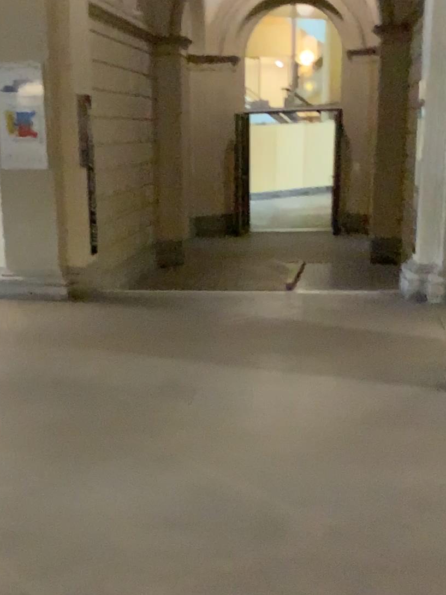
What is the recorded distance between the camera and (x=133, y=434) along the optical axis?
4302 mm

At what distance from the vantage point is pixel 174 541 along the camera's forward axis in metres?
3.18

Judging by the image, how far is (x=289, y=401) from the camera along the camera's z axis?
189 inches

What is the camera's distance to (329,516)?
339 cm

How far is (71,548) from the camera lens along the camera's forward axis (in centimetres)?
310

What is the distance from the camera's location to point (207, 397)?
4.88 meters

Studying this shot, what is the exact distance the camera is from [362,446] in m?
4.14

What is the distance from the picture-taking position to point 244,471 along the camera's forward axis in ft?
12.6
